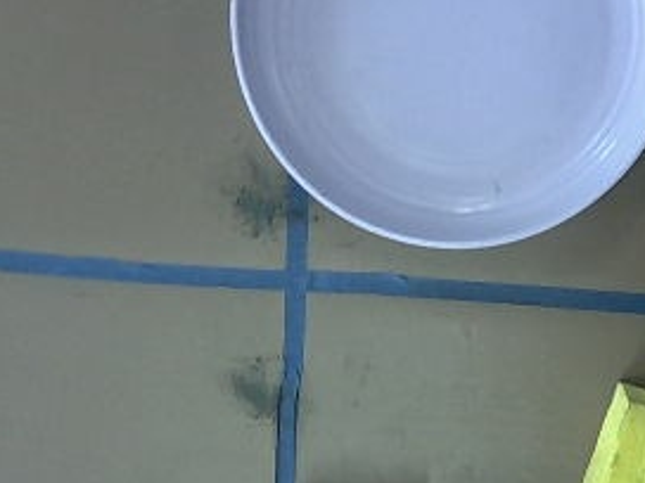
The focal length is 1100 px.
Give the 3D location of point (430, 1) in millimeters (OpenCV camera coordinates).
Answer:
(50, -110, 512)

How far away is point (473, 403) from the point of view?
1.684 feet

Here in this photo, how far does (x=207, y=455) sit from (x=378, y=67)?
20.4cm

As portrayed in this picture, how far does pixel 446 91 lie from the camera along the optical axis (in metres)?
0.511

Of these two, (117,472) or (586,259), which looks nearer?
(586,259)

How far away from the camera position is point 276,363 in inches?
21.03

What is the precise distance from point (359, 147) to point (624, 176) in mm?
123

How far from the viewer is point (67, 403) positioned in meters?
0.558

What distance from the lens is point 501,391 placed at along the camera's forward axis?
0.510 m

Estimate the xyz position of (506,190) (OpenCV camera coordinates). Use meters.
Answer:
(0.084, -0.024, 0.502)

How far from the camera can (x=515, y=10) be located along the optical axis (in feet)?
1.651

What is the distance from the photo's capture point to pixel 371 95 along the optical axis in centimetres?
51.8

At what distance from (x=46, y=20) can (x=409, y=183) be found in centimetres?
19.0

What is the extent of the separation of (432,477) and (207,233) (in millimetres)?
159

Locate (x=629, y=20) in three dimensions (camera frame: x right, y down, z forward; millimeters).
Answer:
(137, -100, 487)

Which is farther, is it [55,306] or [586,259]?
[55,306]

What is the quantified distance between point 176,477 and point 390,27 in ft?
0.784

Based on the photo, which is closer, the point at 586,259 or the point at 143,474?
the point at 586,259

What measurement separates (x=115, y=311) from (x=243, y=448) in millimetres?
91

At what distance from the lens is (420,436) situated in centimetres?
51.9

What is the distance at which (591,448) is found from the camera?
50.1 cm
